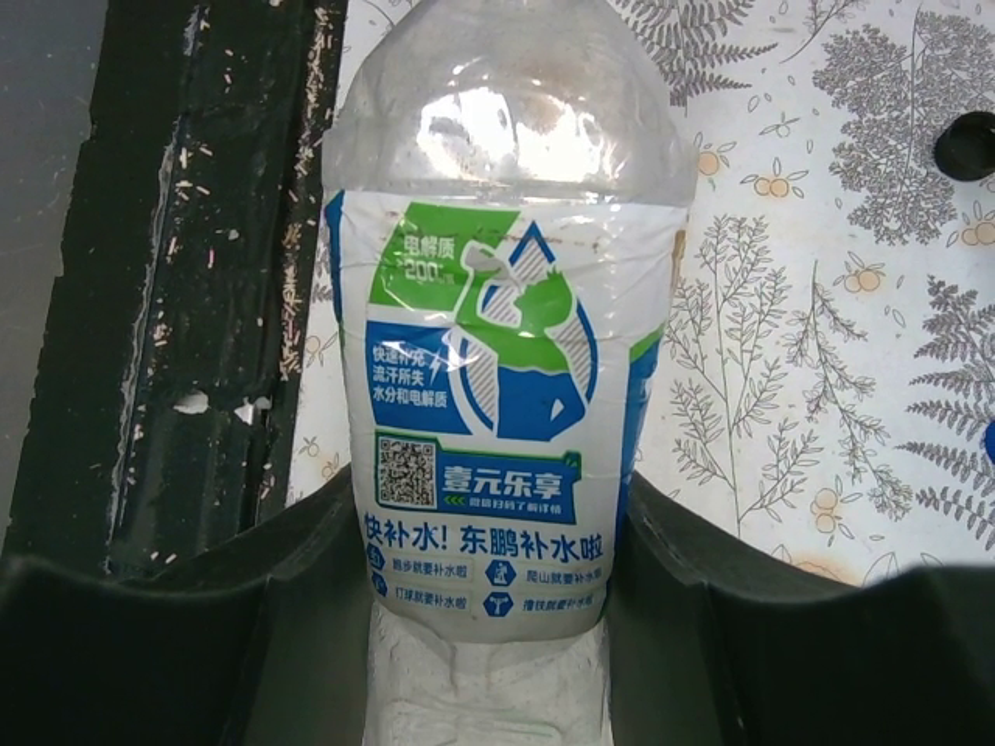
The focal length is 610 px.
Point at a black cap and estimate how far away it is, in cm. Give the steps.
Location: (966, 148)
Endpoints: (964, 115), (964, 181)
Size in pixels = 181 − 115 = 66 px
Actual size ≈ 3.0 cm
Distance from the camera = focal length × actual size / size in pixels = 610 × 3.0 / 66 = 27.7 cm
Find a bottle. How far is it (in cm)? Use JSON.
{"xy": [509, 170], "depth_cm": 8.5}
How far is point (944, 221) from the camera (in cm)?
28.7
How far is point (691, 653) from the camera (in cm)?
6.3
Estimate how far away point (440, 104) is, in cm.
8.6
